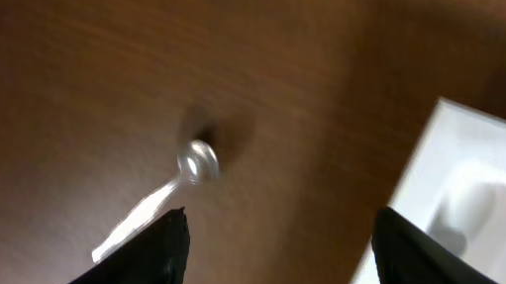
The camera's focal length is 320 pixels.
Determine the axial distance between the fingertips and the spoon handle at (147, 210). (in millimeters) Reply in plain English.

To be level with the spoon handle at (147, 210), the gripper must still advance 93mm.

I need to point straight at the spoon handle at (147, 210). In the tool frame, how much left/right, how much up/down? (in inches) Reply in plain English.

To center the spoon handle at (147, 210) on the tool axis, the gripper moves 3.6in left and 3.2in down.

